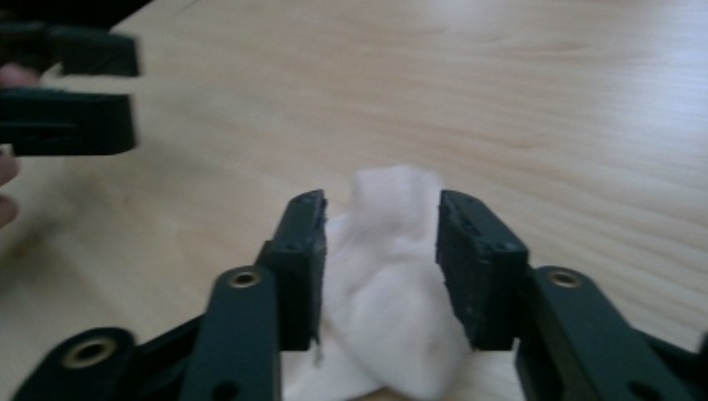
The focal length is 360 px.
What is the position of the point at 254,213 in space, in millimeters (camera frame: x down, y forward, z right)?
(7, 200, -54)

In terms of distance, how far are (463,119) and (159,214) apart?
187 millimetres

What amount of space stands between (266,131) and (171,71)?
0.494ft

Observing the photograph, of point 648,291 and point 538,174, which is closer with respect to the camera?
point 648,291

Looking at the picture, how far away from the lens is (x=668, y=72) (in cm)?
19.5

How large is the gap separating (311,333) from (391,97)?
18.5cm

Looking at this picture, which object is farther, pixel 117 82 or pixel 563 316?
pixel 117 82

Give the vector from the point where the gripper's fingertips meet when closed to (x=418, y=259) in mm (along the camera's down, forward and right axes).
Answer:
(19, 41, 19)

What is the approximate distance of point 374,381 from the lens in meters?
0.136

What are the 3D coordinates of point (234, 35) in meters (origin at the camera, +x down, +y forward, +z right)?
(-0.152, 0.335, -0.110)

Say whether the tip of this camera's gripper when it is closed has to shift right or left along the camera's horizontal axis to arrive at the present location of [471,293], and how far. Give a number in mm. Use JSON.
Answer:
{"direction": "right", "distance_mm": 17}

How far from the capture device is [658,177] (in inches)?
6.31

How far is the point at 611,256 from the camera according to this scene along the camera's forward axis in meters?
0.145

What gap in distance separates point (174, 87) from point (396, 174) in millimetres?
229

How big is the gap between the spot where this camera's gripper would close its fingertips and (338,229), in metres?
0.067

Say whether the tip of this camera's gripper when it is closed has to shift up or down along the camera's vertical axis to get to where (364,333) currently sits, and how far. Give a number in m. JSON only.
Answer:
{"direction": "down", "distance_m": 0.046}

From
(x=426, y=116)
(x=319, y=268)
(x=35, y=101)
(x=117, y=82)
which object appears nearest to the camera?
(x=319, y=268)

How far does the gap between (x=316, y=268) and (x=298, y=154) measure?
149 millimetres

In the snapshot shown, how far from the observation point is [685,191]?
15.4 cm

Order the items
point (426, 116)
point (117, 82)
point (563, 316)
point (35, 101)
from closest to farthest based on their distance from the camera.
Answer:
point (563, 316), point (35, 101), point (426, 116), point (117, 82)

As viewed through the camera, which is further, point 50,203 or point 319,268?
point 50,203

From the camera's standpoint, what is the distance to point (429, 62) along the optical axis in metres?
0.247

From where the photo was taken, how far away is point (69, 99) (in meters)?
0.133

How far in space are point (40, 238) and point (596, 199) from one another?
313 millimetres

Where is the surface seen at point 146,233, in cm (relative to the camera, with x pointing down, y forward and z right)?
(1.9, 20.9, -12.0)

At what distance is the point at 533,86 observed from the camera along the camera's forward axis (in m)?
0.212

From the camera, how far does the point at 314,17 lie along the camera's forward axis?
0.323m
